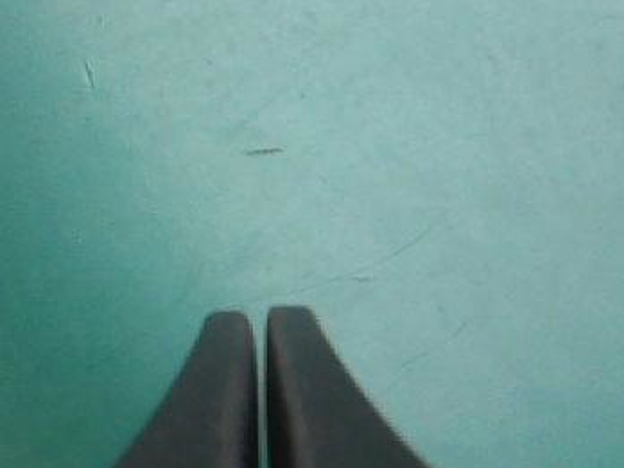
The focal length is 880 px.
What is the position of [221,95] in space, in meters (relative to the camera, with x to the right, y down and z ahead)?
(-0.024, -0.036, 0.228)

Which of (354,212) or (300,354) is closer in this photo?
(300,354)

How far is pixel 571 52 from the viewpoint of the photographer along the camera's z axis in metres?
0.237

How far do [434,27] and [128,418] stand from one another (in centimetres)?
12.7

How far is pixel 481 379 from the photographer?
0.221m

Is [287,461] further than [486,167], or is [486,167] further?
[486,167]

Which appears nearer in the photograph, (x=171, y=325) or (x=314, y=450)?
(x=314, y=450)

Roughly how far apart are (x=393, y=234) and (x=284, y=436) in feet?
0.444

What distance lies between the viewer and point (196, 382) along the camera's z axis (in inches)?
3.81

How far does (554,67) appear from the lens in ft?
0.773

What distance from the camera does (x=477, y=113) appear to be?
0.762 ft

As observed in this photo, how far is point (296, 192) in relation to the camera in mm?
225

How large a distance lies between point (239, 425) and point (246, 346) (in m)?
0.017

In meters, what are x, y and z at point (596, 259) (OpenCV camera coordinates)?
(0.070, 0.006, 0.227)

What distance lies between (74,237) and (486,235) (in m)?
0.103

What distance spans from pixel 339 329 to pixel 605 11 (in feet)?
0.364

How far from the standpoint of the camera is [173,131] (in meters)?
0.226

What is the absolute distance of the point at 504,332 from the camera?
0.223 m

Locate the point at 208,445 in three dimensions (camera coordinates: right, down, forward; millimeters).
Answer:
(-10, 20, 85)

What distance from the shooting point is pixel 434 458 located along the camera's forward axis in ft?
0.711
